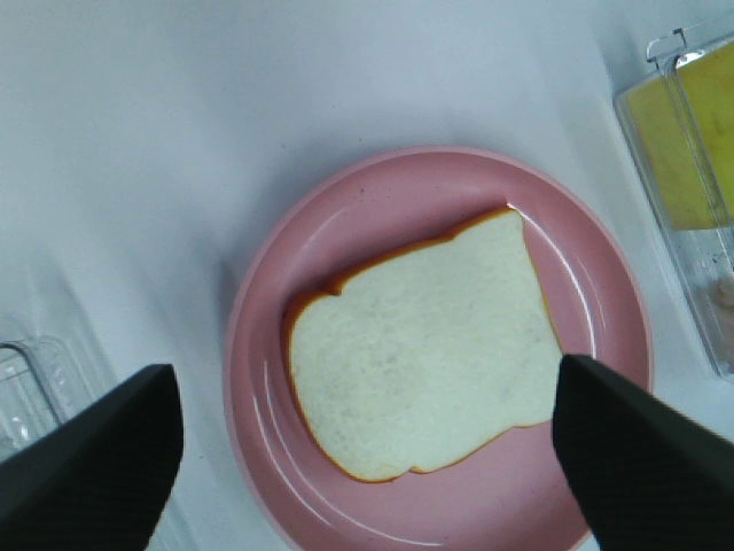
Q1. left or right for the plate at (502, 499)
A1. Right.

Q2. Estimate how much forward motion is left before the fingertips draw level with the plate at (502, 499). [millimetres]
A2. 127 millimetres.

